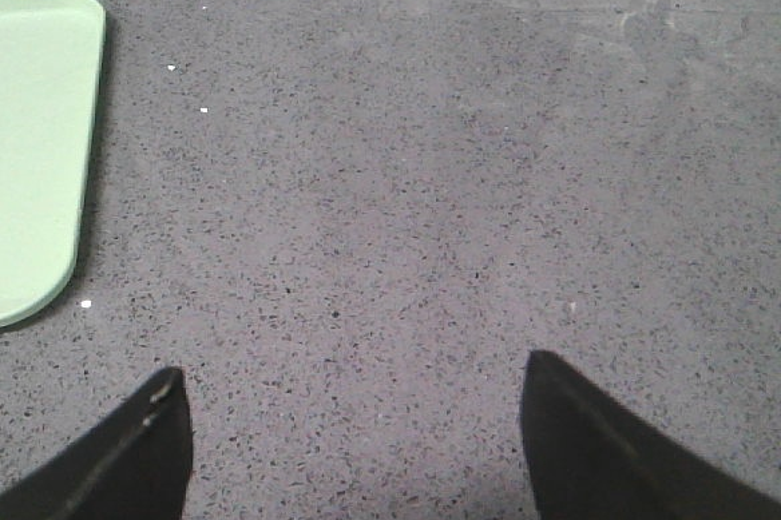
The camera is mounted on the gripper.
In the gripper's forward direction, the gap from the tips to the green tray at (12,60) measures 339 millimeters.
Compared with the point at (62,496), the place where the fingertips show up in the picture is higher.
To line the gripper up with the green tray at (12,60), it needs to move 222 millimeters left.
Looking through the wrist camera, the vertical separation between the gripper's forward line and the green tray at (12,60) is 22 millimeters up.
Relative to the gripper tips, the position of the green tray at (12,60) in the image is higher.
